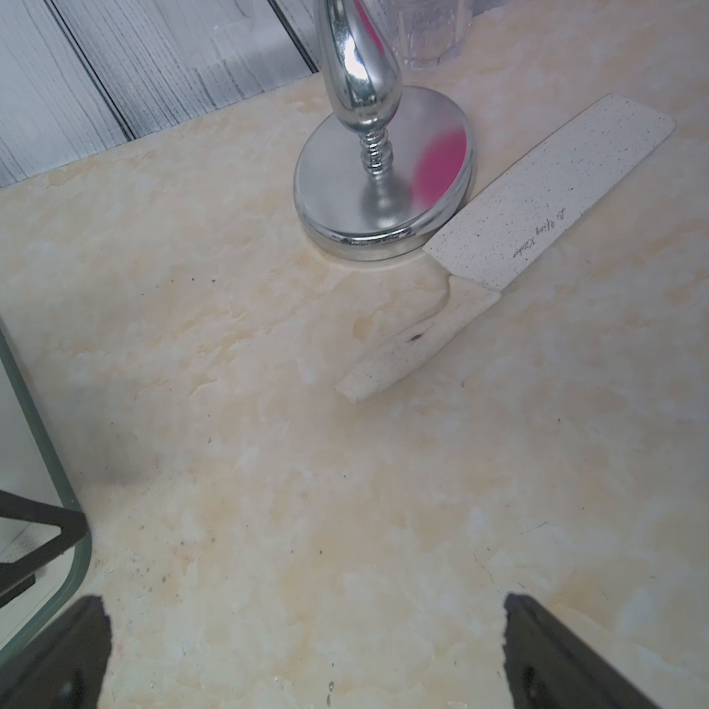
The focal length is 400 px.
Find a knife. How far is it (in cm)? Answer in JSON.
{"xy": [541, 202], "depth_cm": 28.3}
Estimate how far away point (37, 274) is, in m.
0.424
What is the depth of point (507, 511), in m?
0.229
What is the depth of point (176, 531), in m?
0.283
